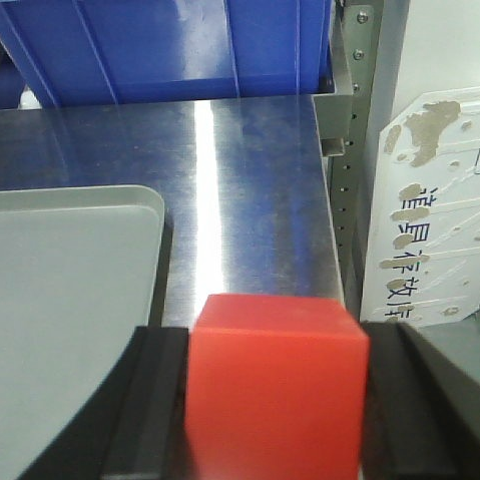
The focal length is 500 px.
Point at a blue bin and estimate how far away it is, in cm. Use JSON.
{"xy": [82, 52], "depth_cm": 49.7}
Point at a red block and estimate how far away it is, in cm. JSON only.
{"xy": [278, 363], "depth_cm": 8.3}
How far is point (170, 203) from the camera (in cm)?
43.1
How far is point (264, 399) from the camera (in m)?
0.083
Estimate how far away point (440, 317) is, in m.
1.223
